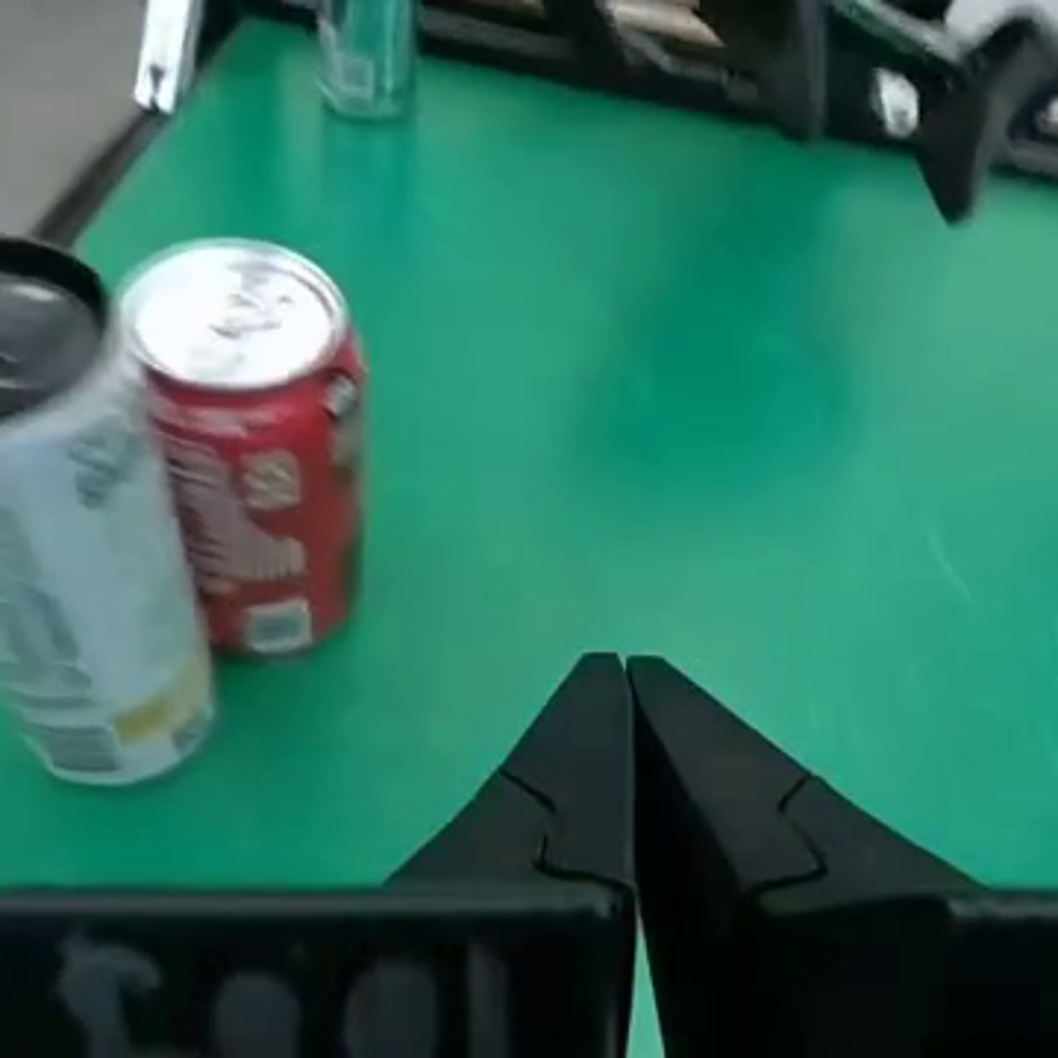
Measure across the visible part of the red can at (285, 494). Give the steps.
True size ≈ 12.8 cm
Edge pixels: (216, 238), (325, 638)
Size in pixels = √((325 − 216)² + (638 − 238)²) = 415 px
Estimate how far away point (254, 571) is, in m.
0.27
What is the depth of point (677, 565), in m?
0.37
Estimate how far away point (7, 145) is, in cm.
48.7
